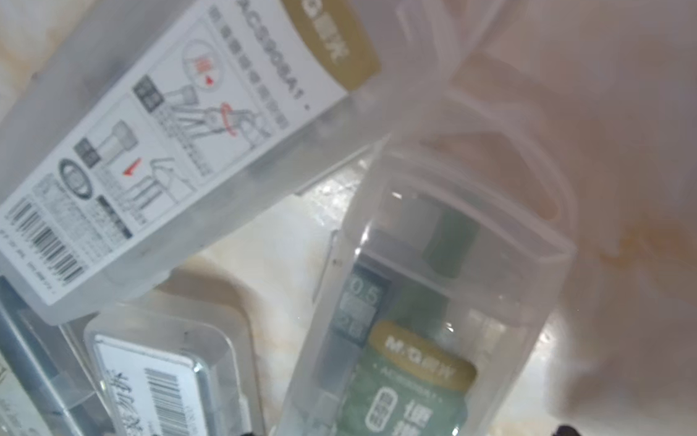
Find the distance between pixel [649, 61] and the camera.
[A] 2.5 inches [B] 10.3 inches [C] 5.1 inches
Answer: A
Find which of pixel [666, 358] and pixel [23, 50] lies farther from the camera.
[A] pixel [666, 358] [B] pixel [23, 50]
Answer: B
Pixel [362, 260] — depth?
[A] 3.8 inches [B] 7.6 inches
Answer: A
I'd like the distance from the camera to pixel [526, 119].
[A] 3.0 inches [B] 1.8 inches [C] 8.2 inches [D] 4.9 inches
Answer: A
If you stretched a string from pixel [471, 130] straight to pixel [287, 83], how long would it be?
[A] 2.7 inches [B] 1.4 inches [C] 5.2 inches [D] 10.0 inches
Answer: B
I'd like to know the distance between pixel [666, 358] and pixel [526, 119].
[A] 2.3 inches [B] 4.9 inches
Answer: A
